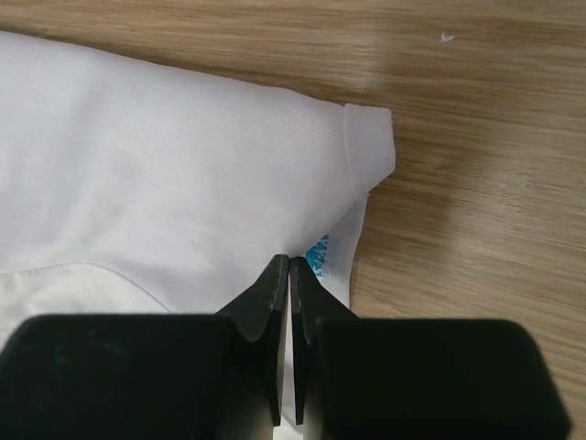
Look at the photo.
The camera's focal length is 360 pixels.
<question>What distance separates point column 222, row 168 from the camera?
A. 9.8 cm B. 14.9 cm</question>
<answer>B</answer>
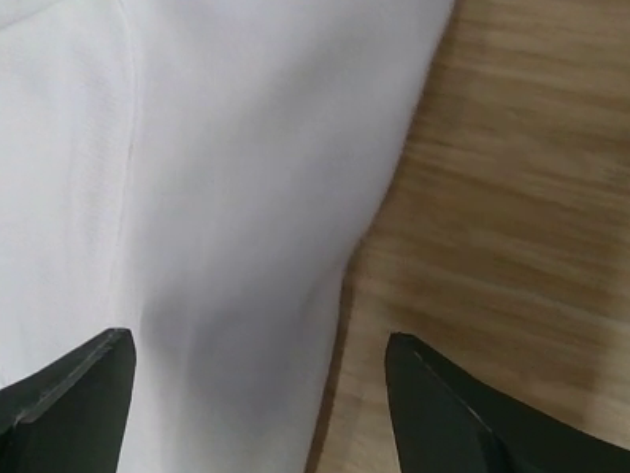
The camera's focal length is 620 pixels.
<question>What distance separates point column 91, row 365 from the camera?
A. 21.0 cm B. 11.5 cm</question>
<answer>B</answer>
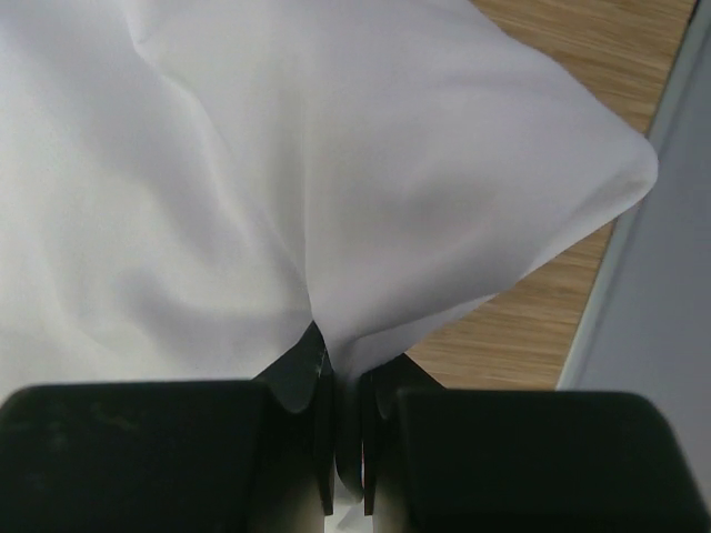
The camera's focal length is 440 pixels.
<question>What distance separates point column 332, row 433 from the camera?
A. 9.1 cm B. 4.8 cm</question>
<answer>A</answer>
